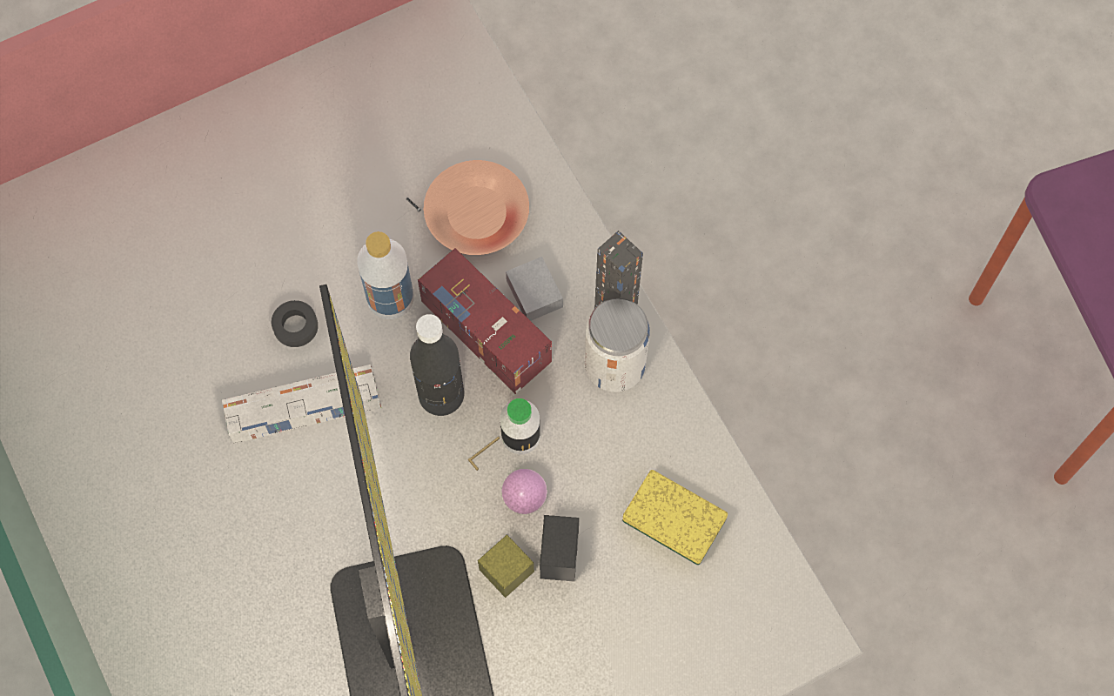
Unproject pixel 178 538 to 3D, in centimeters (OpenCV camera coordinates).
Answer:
(-47.6, 24.0, 215.7)

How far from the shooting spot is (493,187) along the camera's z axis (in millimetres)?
2334

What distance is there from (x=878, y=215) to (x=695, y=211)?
0.359 meters

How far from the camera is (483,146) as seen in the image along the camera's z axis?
2364 millimetres

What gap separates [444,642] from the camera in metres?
2.098

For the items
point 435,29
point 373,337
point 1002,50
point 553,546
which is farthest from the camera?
point 1002,50

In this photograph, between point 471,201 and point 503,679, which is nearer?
point 503,679

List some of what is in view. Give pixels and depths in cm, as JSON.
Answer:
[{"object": "bottle", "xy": [436, 368], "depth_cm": 207.7}, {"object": "ball", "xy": [524, 491], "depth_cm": 212.2}]

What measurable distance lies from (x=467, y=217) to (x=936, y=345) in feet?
4.188

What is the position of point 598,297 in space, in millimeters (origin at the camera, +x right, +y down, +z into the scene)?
(53, -65, 2217)

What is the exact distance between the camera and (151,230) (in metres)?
2.316

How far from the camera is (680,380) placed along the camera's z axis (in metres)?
2.236

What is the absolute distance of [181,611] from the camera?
2.122m

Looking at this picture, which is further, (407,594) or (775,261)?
(775,261)

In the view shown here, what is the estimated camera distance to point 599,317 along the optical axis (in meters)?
2.119

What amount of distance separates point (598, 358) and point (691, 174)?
1332mm

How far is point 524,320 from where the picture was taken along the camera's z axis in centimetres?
218.9

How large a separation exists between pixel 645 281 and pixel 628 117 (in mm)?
363
